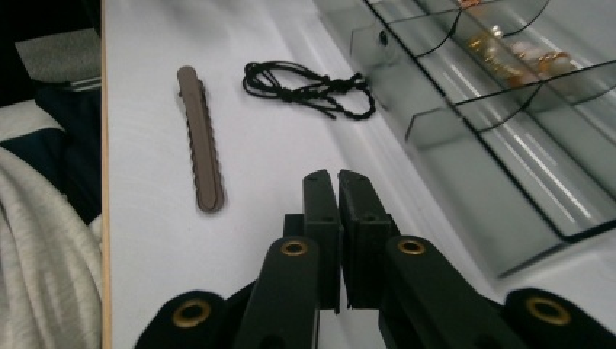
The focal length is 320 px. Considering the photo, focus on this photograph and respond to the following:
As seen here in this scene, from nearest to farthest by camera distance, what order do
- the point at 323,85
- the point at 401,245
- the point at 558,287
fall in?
1. the point at 401,245
2. the point at 558,287
3. the point at 323,85

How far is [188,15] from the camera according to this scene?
8.15 inches

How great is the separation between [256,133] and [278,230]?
0.169 ft

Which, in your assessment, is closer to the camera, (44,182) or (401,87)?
(401,87)

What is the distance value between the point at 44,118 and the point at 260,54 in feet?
0.664

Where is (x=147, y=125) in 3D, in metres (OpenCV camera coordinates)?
(-0.079, -0.024, 0.155)

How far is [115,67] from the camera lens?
180 millimetres

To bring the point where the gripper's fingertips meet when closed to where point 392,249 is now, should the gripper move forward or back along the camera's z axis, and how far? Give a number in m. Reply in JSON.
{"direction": "back", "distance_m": 0.046}

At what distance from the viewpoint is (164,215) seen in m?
0.128

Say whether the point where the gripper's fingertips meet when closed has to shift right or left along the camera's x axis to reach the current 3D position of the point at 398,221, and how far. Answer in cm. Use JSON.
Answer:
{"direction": "right", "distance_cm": 2.7}

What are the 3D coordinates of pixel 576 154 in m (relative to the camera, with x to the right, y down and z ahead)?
(0.114, -0.008, 0.133)

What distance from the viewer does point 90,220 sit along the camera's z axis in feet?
0.697

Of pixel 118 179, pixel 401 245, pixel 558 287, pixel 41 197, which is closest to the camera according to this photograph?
pixel 401 245

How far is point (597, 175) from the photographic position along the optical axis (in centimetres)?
12.8

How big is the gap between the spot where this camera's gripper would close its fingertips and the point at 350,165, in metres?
0.032

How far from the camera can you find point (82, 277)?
174mm

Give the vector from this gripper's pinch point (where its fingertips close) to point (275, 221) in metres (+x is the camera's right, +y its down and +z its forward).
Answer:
(-0.022, 0.012, 0.014)

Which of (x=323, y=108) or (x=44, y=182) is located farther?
(x=44, y=182)

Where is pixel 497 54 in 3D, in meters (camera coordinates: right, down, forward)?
(0.093, -0.059, 0.154)

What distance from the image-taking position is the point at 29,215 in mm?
178

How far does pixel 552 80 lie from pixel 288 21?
0.148 meters

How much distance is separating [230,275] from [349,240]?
0.058 m

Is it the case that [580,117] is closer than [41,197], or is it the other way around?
[580,117]

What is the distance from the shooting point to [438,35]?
0.169 m

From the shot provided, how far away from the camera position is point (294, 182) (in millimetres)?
136

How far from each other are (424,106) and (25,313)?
197mm

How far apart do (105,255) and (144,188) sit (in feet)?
0.099
